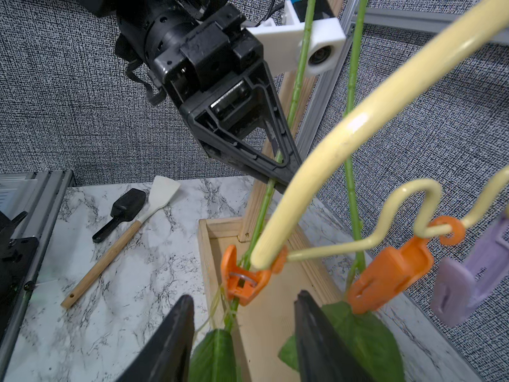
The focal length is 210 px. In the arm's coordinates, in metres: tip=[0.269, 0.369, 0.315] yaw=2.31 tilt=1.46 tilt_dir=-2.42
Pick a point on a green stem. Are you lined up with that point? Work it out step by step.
Green stem: at (305, 46)
Where the gripper would land if lowered vertically: below the picture
Gap right in the picture: about 0.024 m
Gap up in the picture: about 0.133 m
Picture right, in the arm's axes = (cos(yaw), sin(yaw)) = (cos(2.31), sin(2.31)) = (-0.674, 0.739)
Picture up, in the arm's axes = (-sin(yaw), cos(yaw)) = (-0.739, -0.674)
Move = gap right * picture right + gap up * picture up = 0.024 * (-0.674, 0.739) + 0.133 * (-0.739, -0.674) = (-0.114, -0.072) m
New position = tip + move = (0.269, 0.369) + (-0.114, -0.072) = (0.155, 0.297) m
Distance to move = sqrt((-0.114)^2 + (-0.072)^2) = 0.135 m
Lined up (within 0.02 m)? 0.135 >= 0.02, so no
